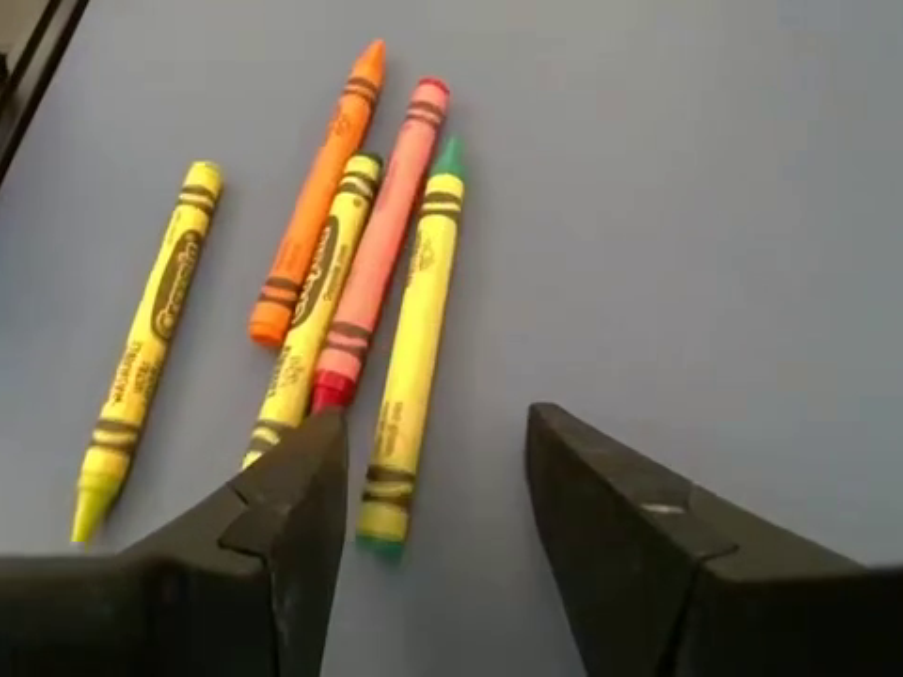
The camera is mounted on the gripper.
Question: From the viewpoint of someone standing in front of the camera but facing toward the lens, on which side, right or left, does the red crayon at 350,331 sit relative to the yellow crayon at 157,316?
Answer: left

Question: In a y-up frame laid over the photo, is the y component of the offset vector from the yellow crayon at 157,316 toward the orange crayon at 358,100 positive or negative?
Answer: positive

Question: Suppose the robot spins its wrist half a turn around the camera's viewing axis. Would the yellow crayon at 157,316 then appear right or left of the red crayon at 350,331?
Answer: right

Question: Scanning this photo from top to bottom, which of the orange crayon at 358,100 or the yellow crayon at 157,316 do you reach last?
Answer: the yellow crayon

